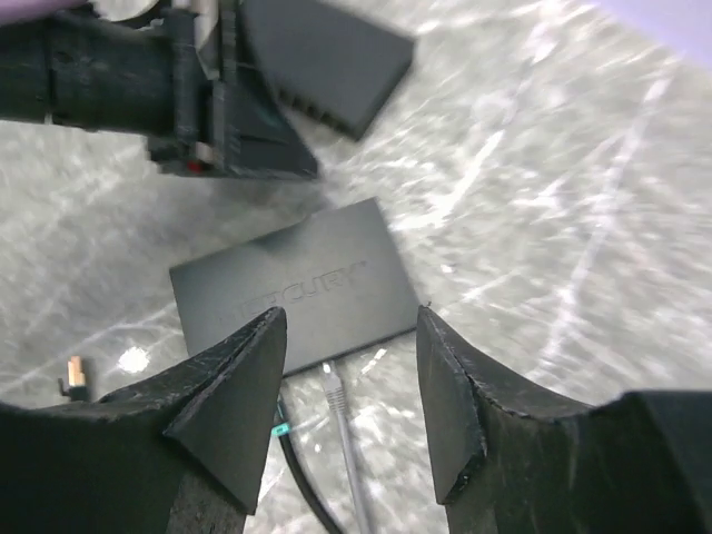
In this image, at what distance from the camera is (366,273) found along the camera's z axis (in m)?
0.30

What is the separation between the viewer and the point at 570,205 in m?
0.34

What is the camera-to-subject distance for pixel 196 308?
30.2 cm

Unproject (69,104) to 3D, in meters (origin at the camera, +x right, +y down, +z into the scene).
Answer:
(-0.146, -0.080, 0.214)

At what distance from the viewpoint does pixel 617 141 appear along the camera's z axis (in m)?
0.36

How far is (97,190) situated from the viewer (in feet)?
1.18

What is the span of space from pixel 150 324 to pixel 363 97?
9.46 inches

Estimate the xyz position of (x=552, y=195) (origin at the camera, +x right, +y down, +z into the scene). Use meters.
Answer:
(0.149, -0.055, 0.346)

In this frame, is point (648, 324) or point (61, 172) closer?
point (648, 324)

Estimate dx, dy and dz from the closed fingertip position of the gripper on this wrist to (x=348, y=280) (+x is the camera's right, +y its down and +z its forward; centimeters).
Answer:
(-0.5, -0.7, 15.4)

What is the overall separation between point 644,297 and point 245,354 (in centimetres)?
32.0

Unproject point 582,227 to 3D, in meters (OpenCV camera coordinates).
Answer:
(0.169, -0.029, 0.337)

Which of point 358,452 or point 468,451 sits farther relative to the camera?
point 358,452

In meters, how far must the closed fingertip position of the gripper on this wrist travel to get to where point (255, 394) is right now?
0.05

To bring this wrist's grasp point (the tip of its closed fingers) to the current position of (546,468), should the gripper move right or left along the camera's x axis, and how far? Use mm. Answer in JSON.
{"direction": "right", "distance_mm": 26}

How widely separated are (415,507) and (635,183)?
29.7 cm

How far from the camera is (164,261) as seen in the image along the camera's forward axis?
0.34 m

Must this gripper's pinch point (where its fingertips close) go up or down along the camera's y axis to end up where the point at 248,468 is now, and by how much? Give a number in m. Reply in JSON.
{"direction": "down", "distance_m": 0.030}

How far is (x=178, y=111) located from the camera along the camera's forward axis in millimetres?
233

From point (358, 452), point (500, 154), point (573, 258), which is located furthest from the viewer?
point (500, 154)

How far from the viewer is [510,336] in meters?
0.31

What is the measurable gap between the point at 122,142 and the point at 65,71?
180mm

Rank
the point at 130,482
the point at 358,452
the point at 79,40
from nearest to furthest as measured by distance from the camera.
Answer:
the point at 130,482 → the point at 79,40 → the point at 358,452

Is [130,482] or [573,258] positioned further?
[573,258]

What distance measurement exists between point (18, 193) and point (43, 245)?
58mm

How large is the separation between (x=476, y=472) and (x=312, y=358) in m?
0.23

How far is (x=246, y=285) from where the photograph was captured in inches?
12.04
